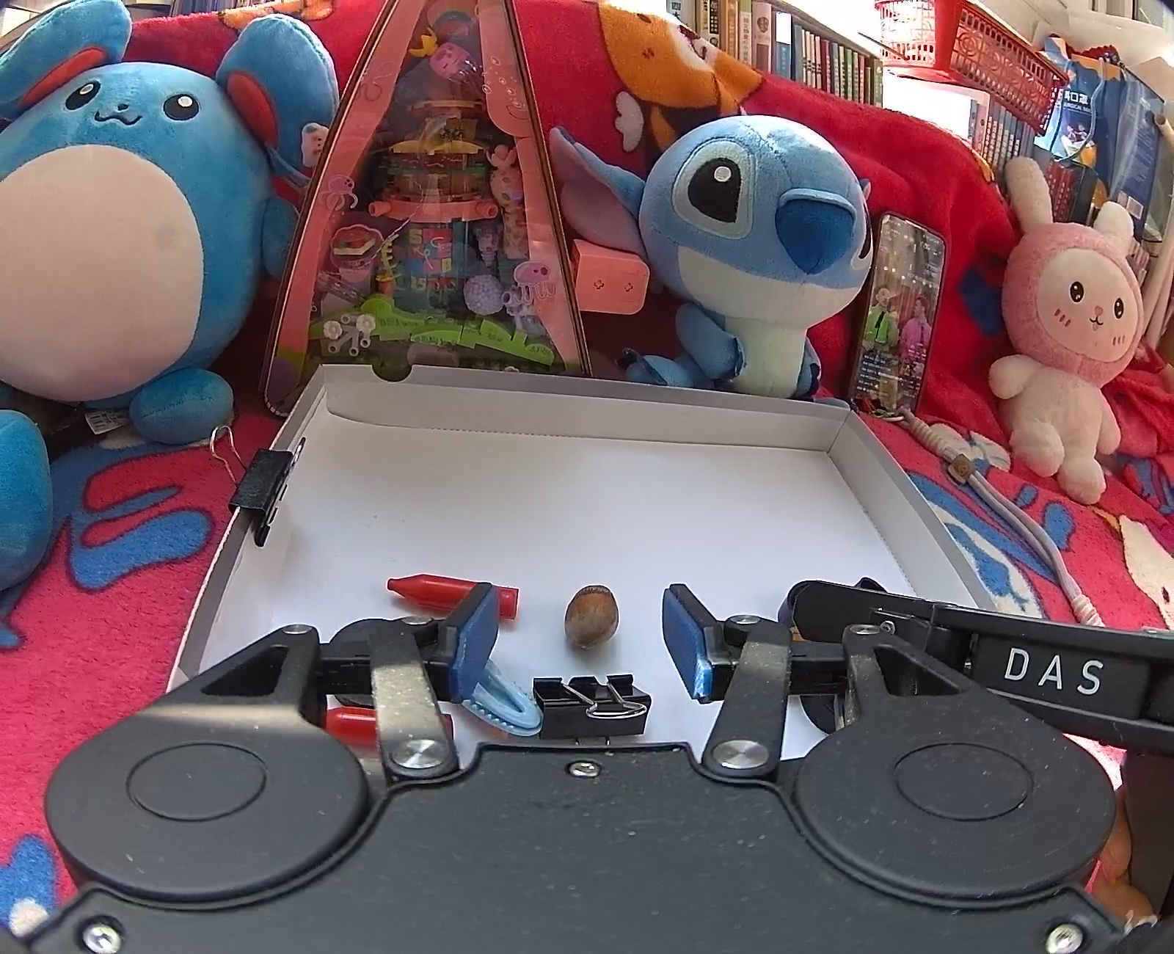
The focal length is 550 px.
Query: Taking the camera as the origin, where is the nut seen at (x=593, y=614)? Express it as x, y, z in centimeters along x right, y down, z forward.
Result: (0.3, 5.0, 17.5)
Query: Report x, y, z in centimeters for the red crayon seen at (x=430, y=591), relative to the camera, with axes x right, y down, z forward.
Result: (-5.2, 4.4, 17.8)
